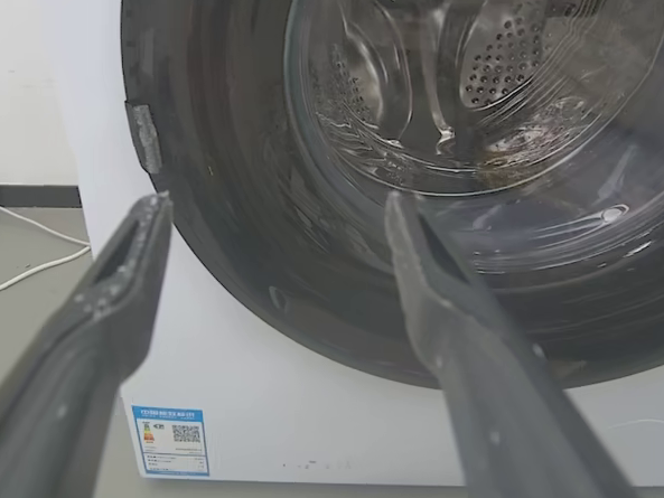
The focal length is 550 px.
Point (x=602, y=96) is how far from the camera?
407 millimetres
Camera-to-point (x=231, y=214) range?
374 millimetres
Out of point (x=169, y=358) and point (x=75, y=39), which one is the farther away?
point (x=169, y=358)
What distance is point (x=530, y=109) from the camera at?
421 millimetres
